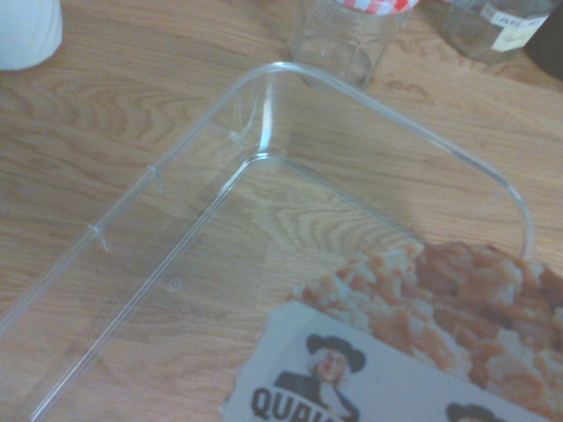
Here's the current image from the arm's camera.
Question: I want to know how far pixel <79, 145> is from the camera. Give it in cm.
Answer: 33.7 centimeters

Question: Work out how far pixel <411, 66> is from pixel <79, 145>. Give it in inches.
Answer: 10.1 inches

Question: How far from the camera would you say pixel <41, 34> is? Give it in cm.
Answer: 34.8 centimeters

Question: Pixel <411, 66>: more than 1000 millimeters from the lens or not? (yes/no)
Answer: no

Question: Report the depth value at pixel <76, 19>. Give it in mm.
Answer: 386 millimeters

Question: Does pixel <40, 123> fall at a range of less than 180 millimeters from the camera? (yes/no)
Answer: no

